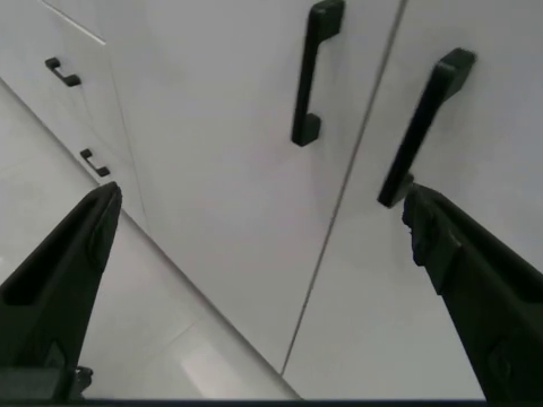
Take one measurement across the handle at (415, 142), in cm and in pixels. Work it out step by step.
Actual span ≈ 9.1 cm
Opposite edges: (384, 205), (462, 49)
Span in the image = √((462 - 384)² + (205 - 49)²) = 174 px
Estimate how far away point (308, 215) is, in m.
0.331
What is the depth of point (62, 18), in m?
0.577
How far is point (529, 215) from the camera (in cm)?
18.0
